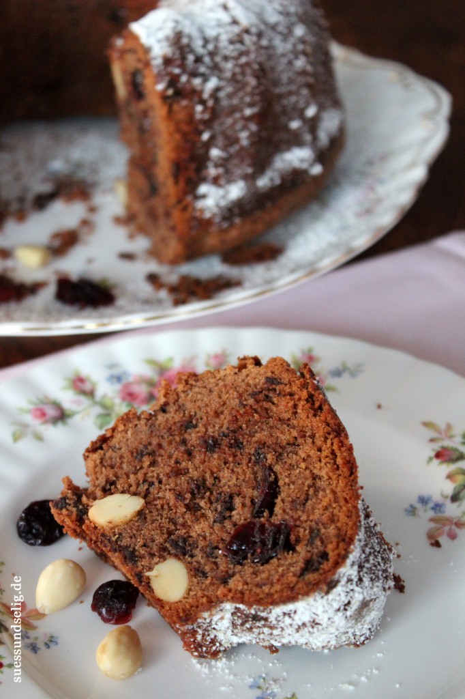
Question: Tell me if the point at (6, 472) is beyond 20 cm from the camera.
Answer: Yes

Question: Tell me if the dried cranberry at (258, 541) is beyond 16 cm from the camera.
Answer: Yes

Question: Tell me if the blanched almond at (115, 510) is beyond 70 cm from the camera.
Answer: No

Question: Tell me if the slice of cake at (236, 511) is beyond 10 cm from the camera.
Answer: Yes

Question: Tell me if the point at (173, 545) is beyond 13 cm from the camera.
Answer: Yes

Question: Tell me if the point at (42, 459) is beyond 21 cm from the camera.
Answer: Yes

